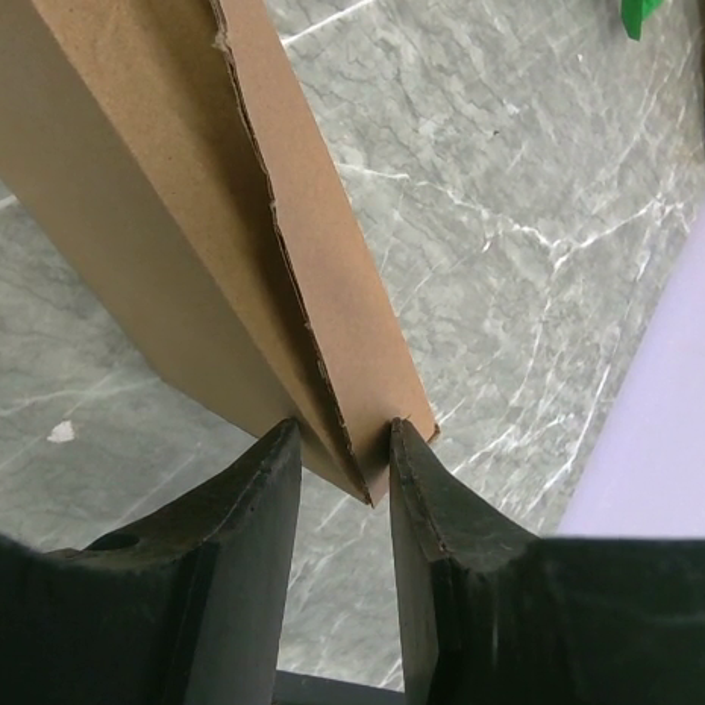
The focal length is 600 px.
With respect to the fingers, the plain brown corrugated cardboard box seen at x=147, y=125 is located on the left.
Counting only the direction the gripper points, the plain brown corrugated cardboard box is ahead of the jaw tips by 16 mm.
